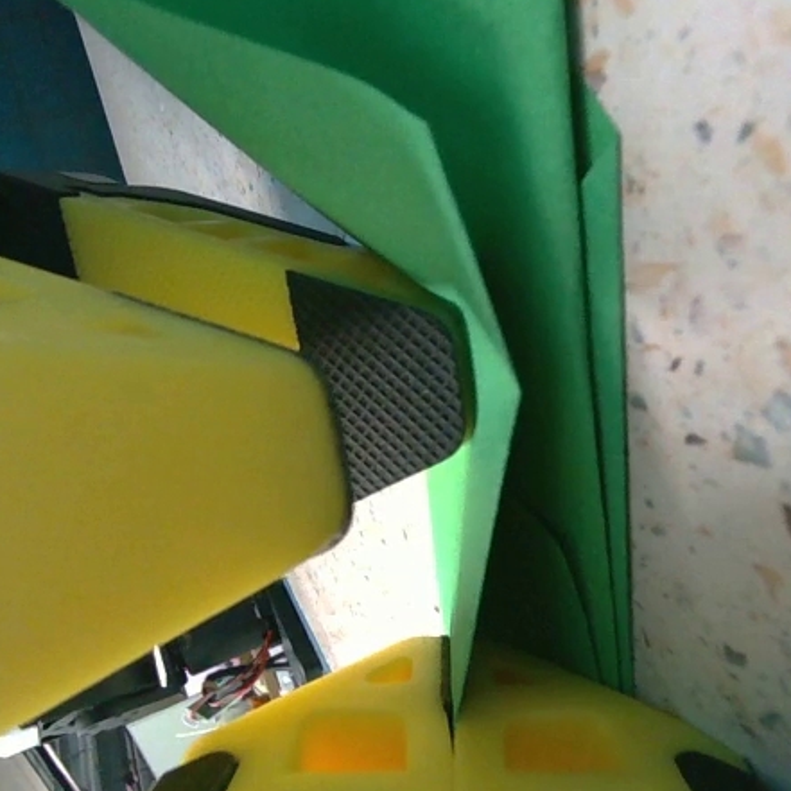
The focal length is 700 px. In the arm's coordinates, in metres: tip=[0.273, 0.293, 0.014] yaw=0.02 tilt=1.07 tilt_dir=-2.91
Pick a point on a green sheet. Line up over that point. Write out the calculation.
Green sheet: pixel (472, 61)
Where the gripper would land: (517, 644)
Offset right in the image ≈ -0.009 m
Offset up in the image ≈ 0.072 m
Image right, in the arm's axes = (cos(yaw), sin(yaw)) = (cos(0.02), sin(0.02)) = (1.000, 0.020)
Image up, in the arm's axes = (-sin(yaw), cos(yaw)) = (-0.020, 1.000)
Move = offset right × image right + offset up × image up = -0.009 × (1.000, 0.020) + 0.072 × (-0.020, 1.000) = (-0.010, 0.072) m
New position = tip + move = (0.273, 0.293) + (-0.010, 0.072) = (0.263, 0.365) m
Distance to move = √((-0.010)² + 0.072²) = 0.073 m
Lined up before the move (within 0.02 m)? 0.073 ≥ 0.02, so no
